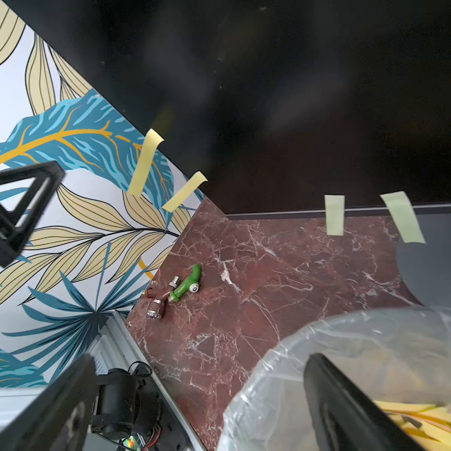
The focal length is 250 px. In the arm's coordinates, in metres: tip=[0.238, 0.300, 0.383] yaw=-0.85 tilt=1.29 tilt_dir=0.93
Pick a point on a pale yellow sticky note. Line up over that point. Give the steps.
Pale yellow sticky note: at (397, 201)
Going straight down, the gripper lands at: (369, 446)
Error right in the image ≈ 0.123 m
Error up in the image ≈ 0.164 m
Image right, in the arm's axes = (cos(yaw), sin(yaw)) = (cos(-0.85), sin(-0.85)) = (0.660, -0.751)
Image up, in the arm's axes = (-sin(yaw), cos(yaw)) = (0.751, 0.660)
Move = error right * image right + error up * image up = 0.123 * (0.660, -0.751) + 0.164 * (0.751, 0.660) = (0.204, 0.016) m
New position = tip + move = (0.238, 0.300) + (0.204, 0.016) = (0.442, 0.316) m
Distance to move = sqrt(0.204^2 + 0.016^2) = 0.205 m
Lined up already (within 0.02 m)? 0.205 >= 0.02, so no
